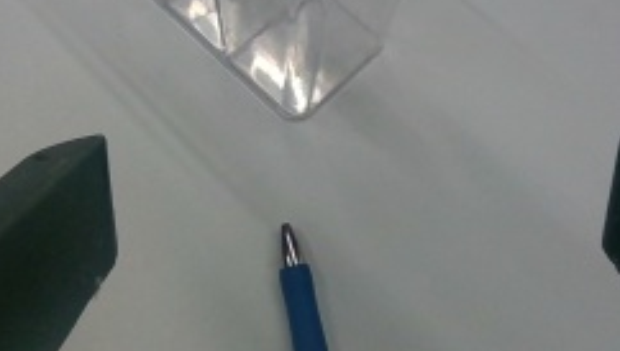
Can you estimate how far the blue pen at column 303, row 324 is from the spot at pixel column 195, row 34? -> Close to 5.0 inches.
How far into the scene is the blue pen at column 303, row 324, counting from the camera? -> I'd say 7.7 inches.
What's the depth to the spot at pixel column 459, row 216? -> Roughly 8.7 inches from the viewpoint.
How far into the scene is the spot at pixel column 229, row 139, counting from the camera? -> I'd estimate 8.9 inches.
distance from camera to the spot at pixel column 580, row 247? -> It's 8.7 inches away.
